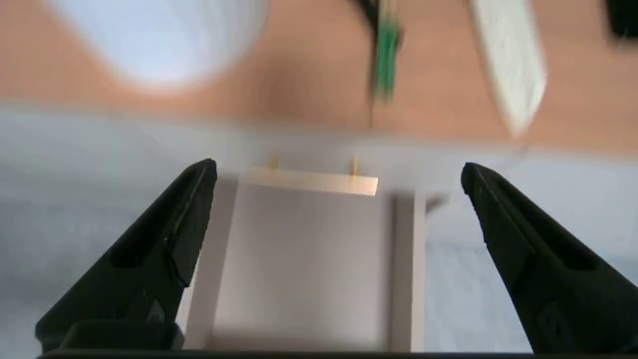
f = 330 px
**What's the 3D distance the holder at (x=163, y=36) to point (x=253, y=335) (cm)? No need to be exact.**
53 centimetres.

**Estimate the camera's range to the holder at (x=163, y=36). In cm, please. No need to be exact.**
21 centimetres.

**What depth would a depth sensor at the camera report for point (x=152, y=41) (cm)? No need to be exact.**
21 centimetres.

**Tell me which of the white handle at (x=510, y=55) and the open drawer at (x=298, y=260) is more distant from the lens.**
The open drawer.

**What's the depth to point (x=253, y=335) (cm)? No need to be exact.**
58 centimetres.

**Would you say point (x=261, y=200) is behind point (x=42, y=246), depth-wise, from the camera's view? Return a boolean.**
False

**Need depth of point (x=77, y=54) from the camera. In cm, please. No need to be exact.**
28 centimetres.

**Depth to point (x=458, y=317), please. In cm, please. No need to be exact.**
93 centimetres.

